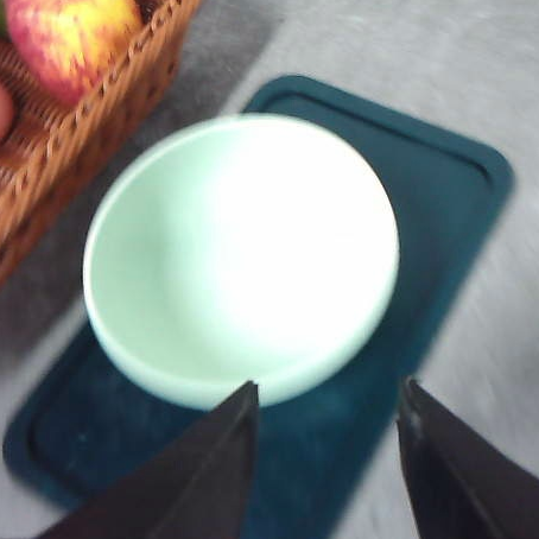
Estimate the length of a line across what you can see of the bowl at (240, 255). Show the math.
True span ≈ 13.2 cm
Edge pixels: (83, 272), (397, 249)
Span in the image = √((397 − 83)² + (272 − 249)²) = 315 px
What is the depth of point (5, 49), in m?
0.356
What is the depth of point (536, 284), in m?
0.274
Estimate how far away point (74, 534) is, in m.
0.068
